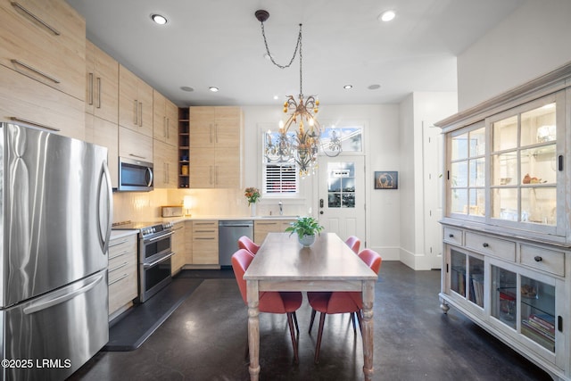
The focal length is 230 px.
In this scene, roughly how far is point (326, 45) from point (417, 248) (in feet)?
11.6

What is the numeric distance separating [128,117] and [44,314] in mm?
2326

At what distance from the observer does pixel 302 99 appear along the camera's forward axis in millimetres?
2314

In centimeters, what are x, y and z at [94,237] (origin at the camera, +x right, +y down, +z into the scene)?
(-157, 39, 191)

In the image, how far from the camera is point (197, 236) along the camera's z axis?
163 inches

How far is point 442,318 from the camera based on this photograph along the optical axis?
99.7 inches

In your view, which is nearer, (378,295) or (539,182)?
(539,182)

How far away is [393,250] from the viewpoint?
4621 millimetres

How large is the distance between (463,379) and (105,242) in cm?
306

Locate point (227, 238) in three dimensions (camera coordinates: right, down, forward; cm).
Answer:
(-104, 86, 414)

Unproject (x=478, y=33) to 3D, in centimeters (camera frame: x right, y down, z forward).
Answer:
(209, -170, 252)

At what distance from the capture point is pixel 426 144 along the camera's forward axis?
4.06 meters

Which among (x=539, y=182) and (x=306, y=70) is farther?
(x=306, y=70)

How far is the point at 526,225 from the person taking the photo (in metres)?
1.79

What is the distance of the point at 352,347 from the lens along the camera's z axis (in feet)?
6.77

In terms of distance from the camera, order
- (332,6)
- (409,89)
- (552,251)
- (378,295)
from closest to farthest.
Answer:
(552,251) → (332,6) → (378,295) → (409,89)

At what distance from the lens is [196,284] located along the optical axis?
3531 millimetres

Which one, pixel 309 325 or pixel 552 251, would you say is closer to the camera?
pixel 552 251

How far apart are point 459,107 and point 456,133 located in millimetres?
704

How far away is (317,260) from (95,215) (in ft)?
6.13

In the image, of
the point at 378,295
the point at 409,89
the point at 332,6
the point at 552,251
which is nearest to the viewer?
the point at 552,251

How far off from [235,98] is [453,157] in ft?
11.6

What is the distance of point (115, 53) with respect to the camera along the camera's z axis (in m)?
2.88
